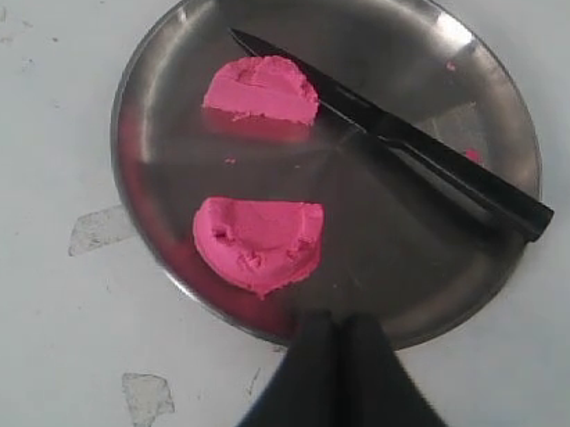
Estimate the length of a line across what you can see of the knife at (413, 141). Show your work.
Actual size ~ 22.3 cm
Endpoints: (248, 33), (544, 228)
Size in pixels = sqrt((544 - 248)**2 + (228 - 33)**2) = 354 px
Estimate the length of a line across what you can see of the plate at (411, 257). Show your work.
Actual size ~ 26.4 cm
Endpoints: (112, 147), (540, 162)
Size in pixels = sqrt((540 - 112)**2 + (162 - 147)**2) = 428 px
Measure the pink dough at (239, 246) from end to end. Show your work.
Actual size ~ 6.6 cm
Endpoints: (196, 244), (319, 252)
Size in pixels = sqrt((319 - 196)**2 + (252 - 244)**2) = 123 px
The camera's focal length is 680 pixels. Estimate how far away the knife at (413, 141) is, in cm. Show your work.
Depth = focal length * actual size / size in pixels = 680 * 22.3 / 354 = 42.8 cm
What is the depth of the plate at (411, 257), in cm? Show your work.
Depth = focal length * actual size / size in pixels = 680 * 26.4 / 428 = 41.9 cm
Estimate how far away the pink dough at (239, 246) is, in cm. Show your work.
Depth = focal length * actual size / size in pixels = 680 * 6.6 / 123 = 36.5 cm
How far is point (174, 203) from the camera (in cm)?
38.3
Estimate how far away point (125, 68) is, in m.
0.41
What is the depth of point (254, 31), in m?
0.45
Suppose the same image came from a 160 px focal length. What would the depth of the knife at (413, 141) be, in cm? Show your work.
Depth = focal length * actual size / size in pixels = 160 * 22.3 / 354 = 10.1 cm
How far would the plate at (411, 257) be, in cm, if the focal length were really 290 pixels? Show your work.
Depth = focal length * actual size / size in pixels = 290 * 26.4 / 428 = 17.9 cm
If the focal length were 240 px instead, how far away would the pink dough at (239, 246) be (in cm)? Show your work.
Depth = focal length * actual size / size in pixels = 240 * 6.6 / 123 = 12.9 cm
